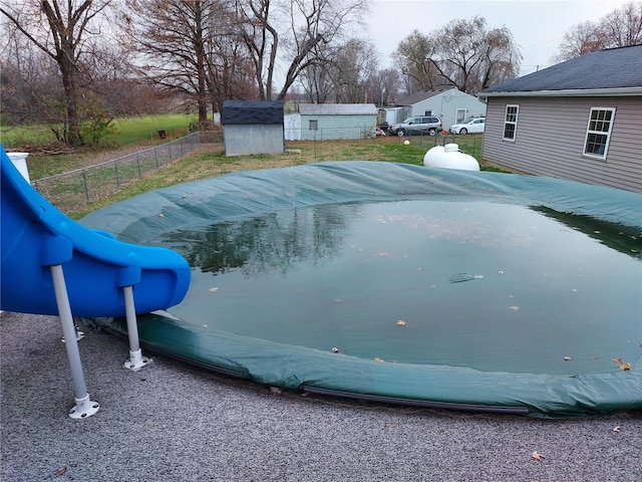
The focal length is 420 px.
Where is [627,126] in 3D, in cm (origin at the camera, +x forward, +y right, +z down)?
(872, 639, -240)

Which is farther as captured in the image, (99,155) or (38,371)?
(99,155)

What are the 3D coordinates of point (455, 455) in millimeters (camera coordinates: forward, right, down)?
(2244, 724, 1150)

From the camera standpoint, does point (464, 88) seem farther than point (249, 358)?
Yes

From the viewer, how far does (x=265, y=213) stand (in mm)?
7531

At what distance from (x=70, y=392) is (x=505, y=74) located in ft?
145

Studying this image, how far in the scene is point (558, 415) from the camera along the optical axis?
8.13ft

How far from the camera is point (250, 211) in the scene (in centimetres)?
753

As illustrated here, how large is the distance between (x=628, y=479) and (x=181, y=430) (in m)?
2.37

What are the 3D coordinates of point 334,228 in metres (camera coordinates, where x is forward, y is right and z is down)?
(6.75, 0.22, -0.20)

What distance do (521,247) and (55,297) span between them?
550cm

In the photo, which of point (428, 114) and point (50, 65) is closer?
point (50, 65)

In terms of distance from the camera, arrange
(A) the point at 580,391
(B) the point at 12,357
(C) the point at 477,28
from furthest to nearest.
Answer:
(C) the point at 477,28 > (B) the point at 12,357 > (A) the point at 580,391

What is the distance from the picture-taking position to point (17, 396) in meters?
2.65

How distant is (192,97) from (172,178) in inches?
645

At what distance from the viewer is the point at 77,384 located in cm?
250

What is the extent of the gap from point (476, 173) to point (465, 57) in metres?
36.4

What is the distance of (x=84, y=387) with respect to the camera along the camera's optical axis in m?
2.54

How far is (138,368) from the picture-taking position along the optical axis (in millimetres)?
2979

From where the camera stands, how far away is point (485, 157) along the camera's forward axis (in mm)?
14602

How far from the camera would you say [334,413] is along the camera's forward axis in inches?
101

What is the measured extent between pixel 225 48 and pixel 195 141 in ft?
31.6

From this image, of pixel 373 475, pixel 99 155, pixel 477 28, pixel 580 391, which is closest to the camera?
pixel 373 475
